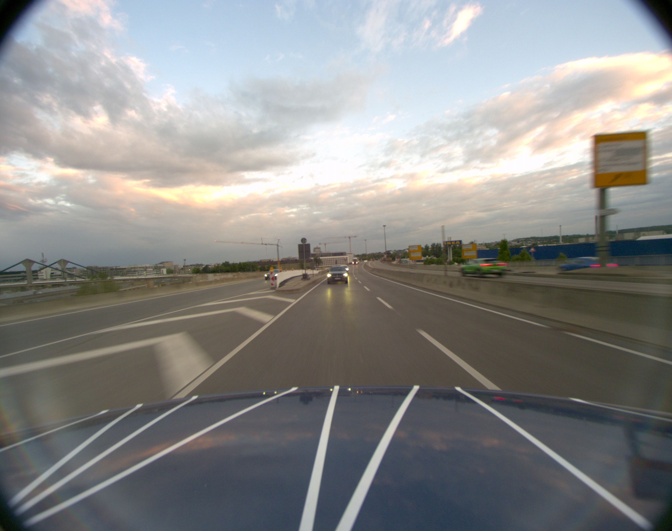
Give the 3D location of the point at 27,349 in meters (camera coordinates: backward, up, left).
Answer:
(-5.54, -1.91, 7.27)

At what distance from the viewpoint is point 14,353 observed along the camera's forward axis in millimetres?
5270

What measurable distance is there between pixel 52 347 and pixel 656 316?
41.9 ft

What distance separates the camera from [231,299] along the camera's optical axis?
13134mm

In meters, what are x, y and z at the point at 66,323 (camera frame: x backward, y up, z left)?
(-8.24, -1.94, 9.45)

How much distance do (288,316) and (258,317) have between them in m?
1.04

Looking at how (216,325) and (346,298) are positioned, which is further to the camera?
(346,298)

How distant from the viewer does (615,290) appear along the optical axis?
436 inches

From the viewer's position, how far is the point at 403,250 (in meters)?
58.5

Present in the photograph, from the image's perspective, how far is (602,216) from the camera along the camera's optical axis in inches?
536

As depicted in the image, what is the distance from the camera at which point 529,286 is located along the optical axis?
1401 centimetres

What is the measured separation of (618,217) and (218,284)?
30.6 meters

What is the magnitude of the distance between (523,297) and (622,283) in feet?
33.1

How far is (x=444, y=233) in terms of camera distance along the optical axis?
13261mm

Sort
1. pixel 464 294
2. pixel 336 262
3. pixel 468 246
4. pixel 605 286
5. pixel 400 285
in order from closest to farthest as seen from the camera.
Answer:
pixel 464 294, pixel 605 286, pixel 400 285, pixel 468 246, pixel 336 262

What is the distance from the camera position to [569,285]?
13711 mm

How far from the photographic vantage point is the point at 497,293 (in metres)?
8.74

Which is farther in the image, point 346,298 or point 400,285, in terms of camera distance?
point 400,285

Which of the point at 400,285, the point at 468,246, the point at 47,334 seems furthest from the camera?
the point at 468,246

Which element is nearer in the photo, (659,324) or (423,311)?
(659,324)

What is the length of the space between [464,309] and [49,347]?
39.3 feet

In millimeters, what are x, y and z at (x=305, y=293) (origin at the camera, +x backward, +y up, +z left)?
(-15251, -1611, 2089)

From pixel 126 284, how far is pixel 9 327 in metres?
9.57
